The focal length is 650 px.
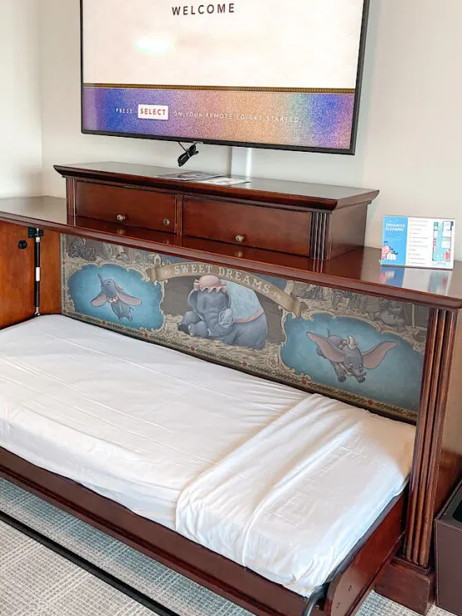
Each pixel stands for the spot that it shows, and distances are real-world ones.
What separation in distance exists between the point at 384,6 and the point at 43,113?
1.74m

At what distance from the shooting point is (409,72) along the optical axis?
6.81ft

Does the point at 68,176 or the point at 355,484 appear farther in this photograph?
the point at 68,176

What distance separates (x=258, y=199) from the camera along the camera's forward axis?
6.76ft

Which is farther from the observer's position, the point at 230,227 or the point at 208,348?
the point at 208,348

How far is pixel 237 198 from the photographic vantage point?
6.93ft

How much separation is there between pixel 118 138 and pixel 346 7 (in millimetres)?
1207

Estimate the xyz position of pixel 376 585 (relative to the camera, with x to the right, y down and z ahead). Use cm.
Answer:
(44, 84, 204)

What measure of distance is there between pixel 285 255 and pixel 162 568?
3.42 feet

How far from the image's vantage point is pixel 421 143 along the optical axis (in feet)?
6.91

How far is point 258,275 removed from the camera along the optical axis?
97.7 inches

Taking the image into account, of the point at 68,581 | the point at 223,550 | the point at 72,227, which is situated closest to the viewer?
the point at 223,550

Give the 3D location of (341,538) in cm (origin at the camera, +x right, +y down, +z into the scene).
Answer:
(26, 54, 158)

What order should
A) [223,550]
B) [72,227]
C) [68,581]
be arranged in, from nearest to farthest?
[223,550] → [68,581] → [72,227]

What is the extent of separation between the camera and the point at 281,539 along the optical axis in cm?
157

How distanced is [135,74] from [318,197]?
1023 millimetres

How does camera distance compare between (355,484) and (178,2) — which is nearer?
(355,484)

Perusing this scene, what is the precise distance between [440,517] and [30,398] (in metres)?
1.35

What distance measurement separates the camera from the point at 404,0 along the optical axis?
2.03 m

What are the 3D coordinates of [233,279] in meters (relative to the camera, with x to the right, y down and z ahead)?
(0.01, -0.11, 2.54)

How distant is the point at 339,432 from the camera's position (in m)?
2.03

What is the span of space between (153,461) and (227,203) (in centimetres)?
85

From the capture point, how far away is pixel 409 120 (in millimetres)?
2112
